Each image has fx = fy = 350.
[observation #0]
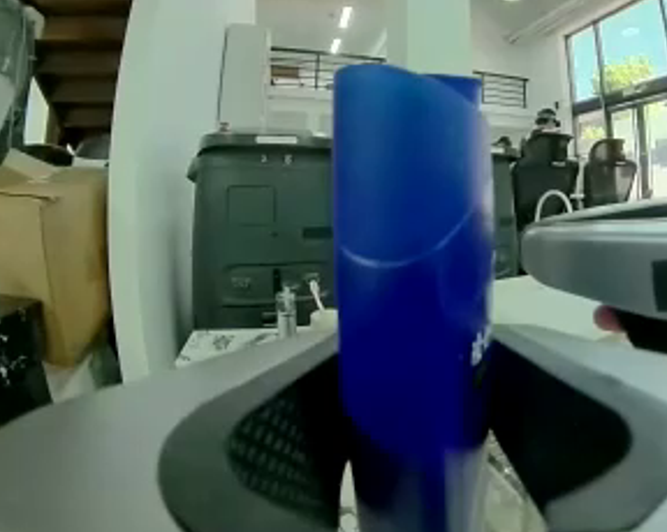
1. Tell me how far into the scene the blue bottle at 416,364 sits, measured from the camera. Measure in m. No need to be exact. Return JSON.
{"answer_m": 0.08}
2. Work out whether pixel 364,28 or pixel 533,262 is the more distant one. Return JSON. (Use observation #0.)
{"answer": "pixel 364,28"}
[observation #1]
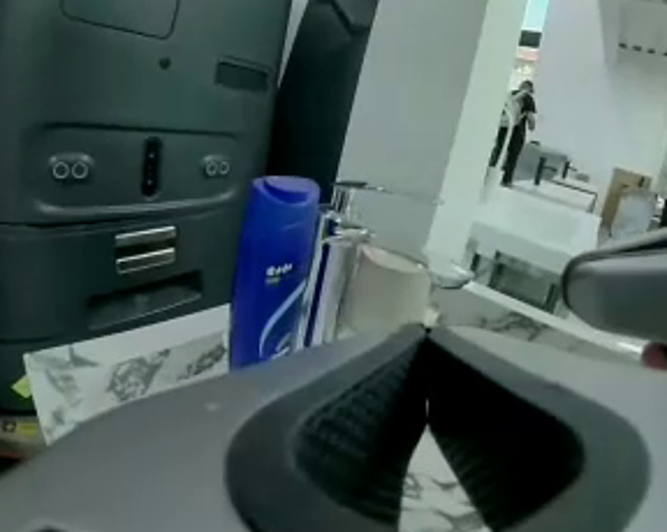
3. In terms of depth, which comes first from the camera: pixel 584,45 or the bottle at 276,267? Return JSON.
{"answer": "bottle at 276,267"}
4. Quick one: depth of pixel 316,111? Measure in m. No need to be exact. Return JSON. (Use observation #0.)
{"answer_m": 5.98}
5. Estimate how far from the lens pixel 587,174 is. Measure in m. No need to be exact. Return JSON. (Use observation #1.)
{"answer_m": 4.38}
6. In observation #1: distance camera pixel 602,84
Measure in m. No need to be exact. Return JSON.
{"answer_m": 3.76}
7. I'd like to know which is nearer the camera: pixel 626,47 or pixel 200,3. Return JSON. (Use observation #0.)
{"answer": "pixel 200,3"}
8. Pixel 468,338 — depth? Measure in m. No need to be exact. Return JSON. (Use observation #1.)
{"answer_m": 0.10}
